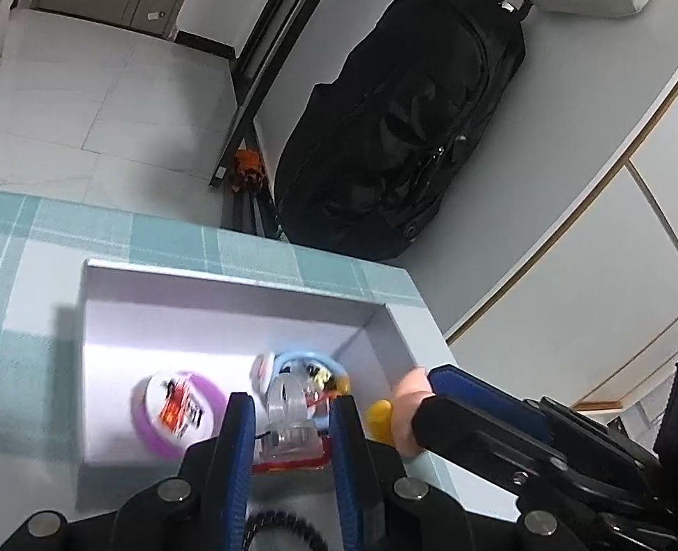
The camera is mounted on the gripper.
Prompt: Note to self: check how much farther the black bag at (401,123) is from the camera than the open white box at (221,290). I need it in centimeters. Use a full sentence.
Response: Measured from the camera, the black bag at (401,123) sits behind the open white box at (221,290) by 28.0cm.

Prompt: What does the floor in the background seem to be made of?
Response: The floor seems to be made of pale, glossy tiles.

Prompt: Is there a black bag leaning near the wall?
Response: Yes, a black bag is leaning near the wall.

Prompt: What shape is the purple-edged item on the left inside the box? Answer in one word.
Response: Round

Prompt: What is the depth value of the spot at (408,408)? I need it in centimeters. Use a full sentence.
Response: The spot at (408,408) is at a depth of 13.1cm.

